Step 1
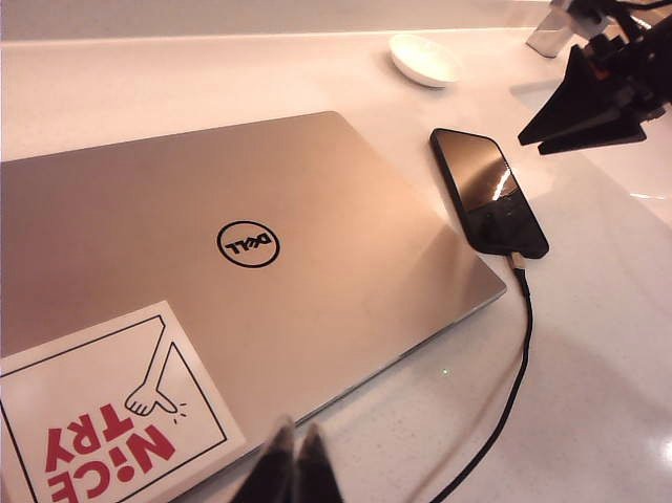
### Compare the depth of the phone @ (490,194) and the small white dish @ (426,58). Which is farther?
That's the small white dish.

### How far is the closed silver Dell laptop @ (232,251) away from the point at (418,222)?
Close to 6.0 inches.

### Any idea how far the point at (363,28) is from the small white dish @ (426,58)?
Close to 3.6 inches.

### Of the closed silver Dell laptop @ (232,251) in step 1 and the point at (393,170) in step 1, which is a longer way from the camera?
The point at (393,170) in step 1 is the more distant one.

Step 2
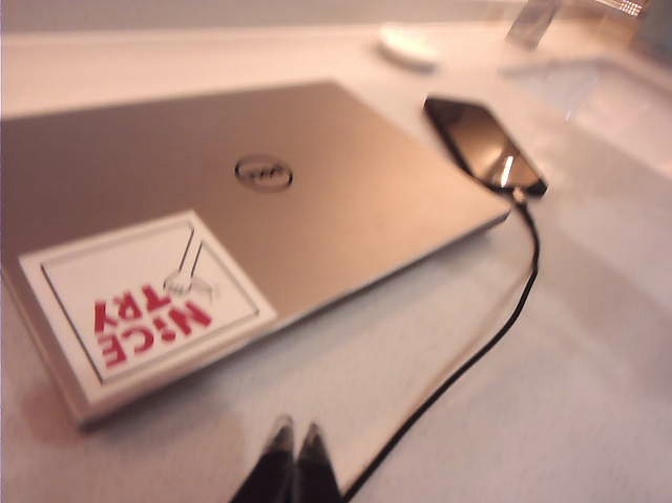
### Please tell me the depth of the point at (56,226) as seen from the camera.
The camera is 9.9 inches from the point at (56,226).

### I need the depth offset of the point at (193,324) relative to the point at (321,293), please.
That's about -1.4 inches.

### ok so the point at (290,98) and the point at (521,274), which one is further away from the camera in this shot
The farther one is the point at (290,98).

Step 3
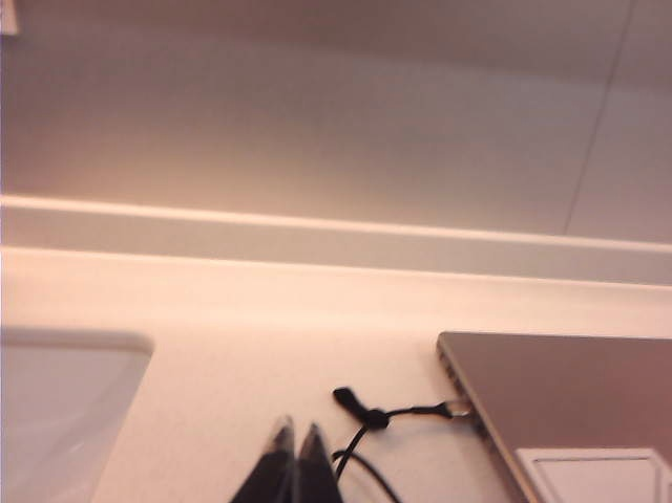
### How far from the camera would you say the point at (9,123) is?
18.2 inches.

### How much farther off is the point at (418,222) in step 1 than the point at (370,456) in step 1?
Estimated 4.3 inches.

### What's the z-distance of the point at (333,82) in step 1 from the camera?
20.5 inches, roughly.

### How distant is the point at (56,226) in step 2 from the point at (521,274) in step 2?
Just about 12.0 inches.

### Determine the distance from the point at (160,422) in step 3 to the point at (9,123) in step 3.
About 13.8 inches.

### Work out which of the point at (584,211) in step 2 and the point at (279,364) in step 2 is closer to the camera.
It's the point at (279,364) in step 2.

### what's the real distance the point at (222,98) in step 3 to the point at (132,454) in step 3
That's roughly 13.2 inches.

